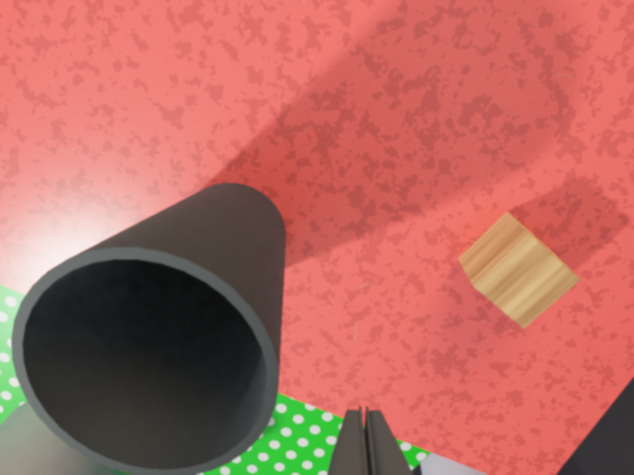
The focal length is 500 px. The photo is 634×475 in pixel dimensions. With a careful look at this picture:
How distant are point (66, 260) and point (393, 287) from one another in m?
0.150

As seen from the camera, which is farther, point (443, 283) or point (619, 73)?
point (443, 283)

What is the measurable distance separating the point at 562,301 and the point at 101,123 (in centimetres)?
22.0

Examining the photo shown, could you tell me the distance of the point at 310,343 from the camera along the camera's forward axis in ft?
0.808

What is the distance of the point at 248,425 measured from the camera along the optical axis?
138 millimetres

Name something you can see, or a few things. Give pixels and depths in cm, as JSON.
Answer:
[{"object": "cup", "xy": [161, 336], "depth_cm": 18.6}, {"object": "cube", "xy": [516, 270], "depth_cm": 19.5}]

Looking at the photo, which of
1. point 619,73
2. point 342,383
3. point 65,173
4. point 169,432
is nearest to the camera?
point 169,432

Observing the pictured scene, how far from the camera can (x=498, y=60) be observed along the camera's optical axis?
0.197 m

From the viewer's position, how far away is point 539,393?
0.815ft

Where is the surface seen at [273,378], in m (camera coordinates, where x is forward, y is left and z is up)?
(0.128, 0.011, -0.036)

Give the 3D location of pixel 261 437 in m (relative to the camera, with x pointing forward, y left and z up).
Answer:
(0.268, 0.030, -0.108)

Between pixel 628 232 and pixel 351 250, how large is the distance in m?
0.121

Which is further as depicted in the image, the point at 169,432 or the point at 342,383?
the point at 342,383

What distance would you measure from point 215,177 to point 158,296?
5.7 centimetres

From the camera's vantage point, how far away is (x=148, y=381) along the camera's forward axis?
0.549 feet

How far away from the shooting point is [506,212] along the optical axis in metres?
0.217

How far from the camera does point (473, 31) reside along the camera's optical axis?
194 mm

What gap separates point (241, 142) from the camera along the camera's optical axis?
0.214m
